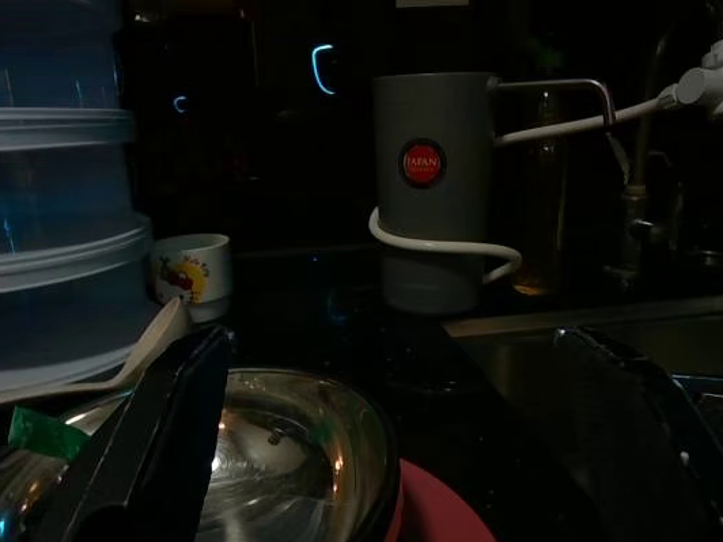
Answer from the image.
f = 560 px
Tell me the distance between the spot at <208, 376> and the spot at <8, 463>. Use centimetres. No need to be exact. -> 19
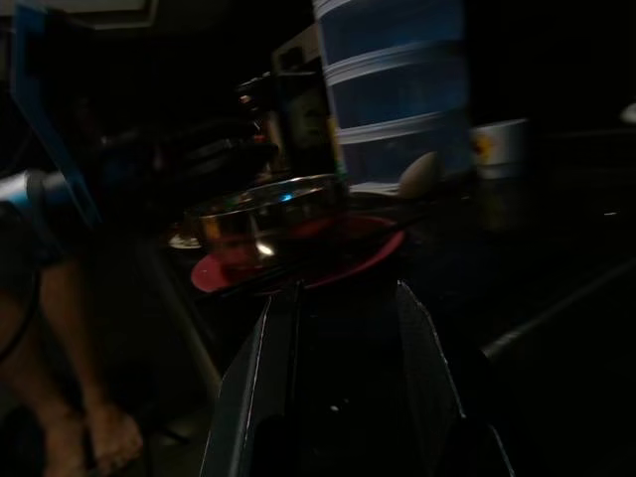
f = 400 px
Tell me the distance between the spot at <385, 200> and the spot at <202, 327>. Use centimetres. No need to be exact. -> 40
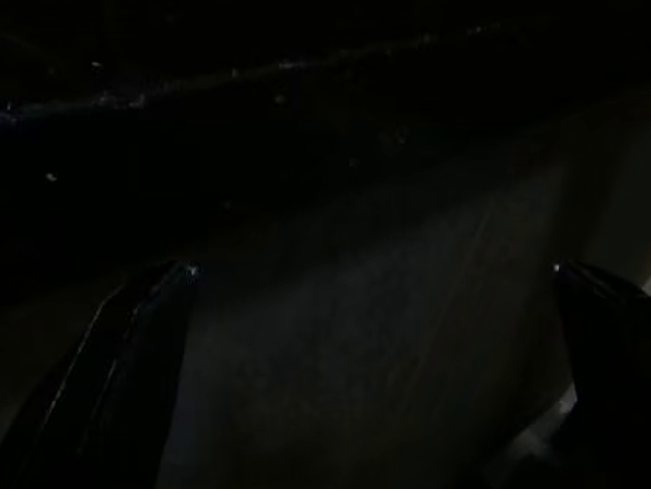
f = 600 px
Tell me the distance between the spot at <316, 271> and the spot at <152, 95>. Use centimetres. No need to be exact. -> 12
